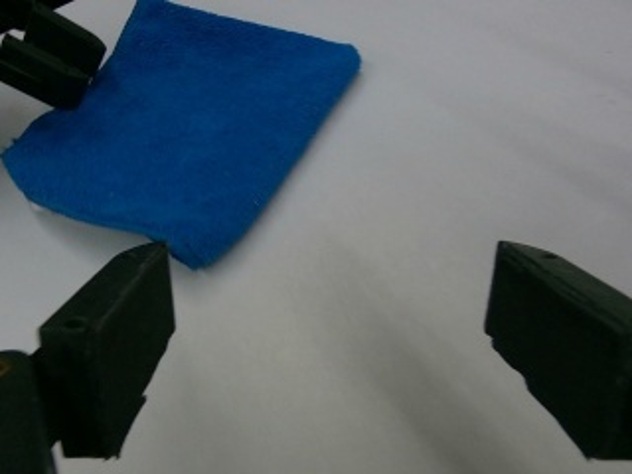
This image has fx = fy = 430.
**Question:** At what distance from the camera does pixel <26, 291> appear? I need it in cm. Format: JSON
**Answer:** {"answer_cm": 19.6}

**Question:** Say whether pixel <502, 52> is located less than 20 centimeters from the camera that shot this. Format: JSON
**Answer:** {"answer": false}

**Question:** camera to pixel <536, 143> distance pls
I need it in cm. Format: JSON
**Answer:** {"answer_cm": 20.0}

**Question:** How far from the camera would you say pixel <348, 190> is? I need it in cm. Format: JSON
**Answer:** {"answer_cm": 20.1}

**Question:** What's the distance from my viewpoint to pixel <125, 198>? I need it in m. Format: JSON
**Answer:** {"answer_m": 0.207}

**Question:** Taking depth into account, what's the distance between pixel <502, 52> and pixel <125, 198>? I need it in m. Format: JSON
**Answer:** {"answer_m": 0.215}

